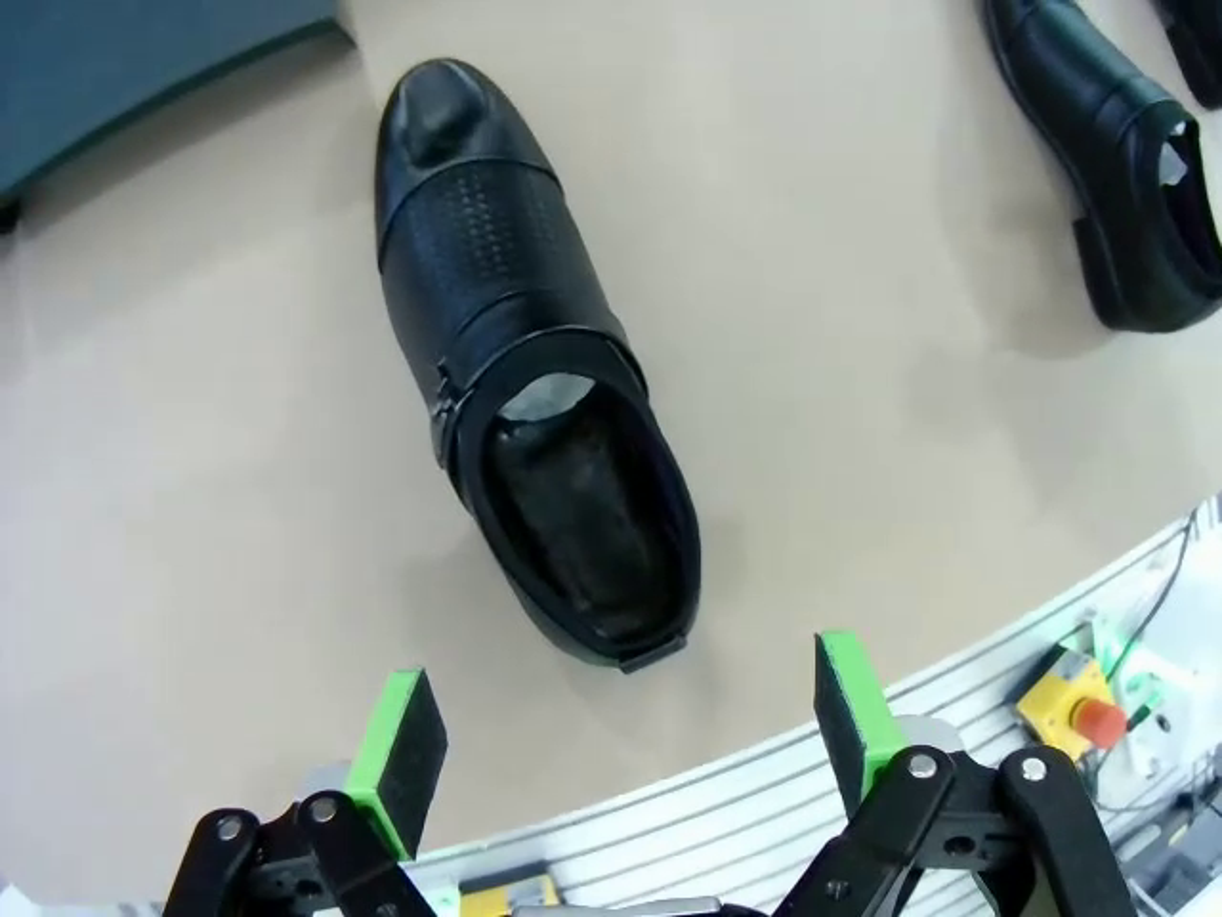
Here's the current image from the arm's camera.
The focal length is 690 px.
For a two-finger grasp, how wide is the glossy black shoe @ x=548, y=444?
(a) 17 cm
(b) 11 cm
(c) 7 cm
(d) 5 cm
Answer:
(c)
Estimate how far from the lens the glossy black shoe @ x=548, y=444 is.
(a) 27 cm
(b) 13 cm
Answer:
(a)
